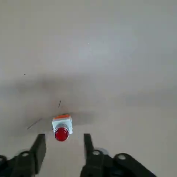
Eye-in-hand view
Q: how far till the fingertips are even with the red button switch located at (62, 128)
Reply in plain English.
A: The forward distance from the fingertips along the approach axis to the red button switch located at (62, 128) is 0.098 metres.
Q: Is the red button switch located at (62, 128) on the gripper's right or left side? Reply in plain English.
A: With the gripper as reference, the red button switch located at (62, 128) sits to the left.
